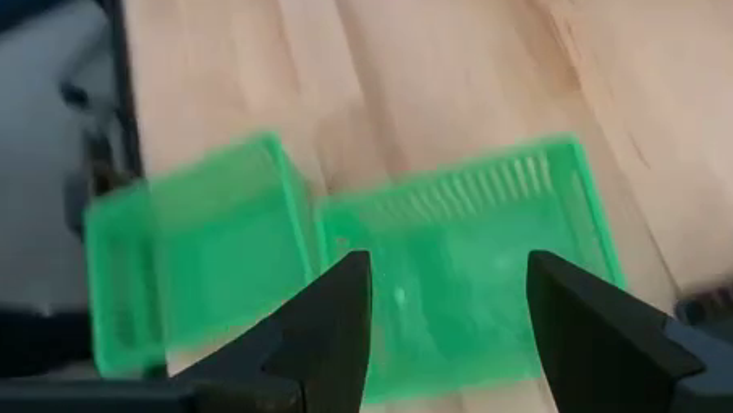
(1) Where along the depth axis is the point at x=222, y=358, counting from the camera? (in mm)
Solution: 65 millimetres
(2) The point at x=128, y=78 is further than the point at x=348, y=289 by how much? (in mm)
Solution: 387 millimetres
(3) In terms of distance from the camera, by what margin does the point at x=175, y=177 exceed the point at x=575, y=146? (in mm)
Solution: 94 millimetres
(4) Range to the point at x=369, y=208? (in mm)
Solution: 313 millimetres
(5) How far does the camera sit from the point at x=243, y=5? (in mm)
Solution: 446 millimetres
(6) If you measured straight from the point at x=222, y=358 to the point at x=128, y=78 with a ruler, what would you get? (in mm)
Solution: 471 millimetres
